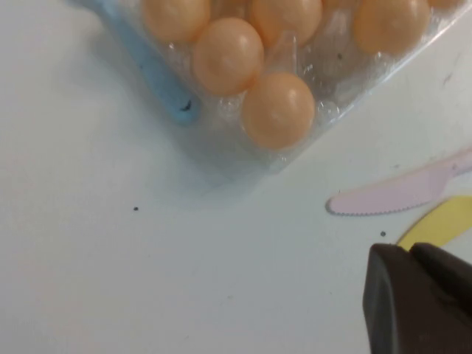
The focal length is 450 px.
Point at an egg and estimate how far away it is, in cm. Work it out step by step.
Position in the image: (279, 103)
Edge pixels: (278, 72), (278, 150)
Apparent span = 150 - 72 = 78 px
Actual span: about 4.5 cm
Depth = focal length * actual span / apparent span = 450 * 4.5 / 78 = 26.0 cm
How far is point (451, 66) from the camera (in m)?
0.319
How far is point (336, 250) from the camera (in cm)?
29.8
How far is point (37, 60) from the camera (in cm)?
32.5
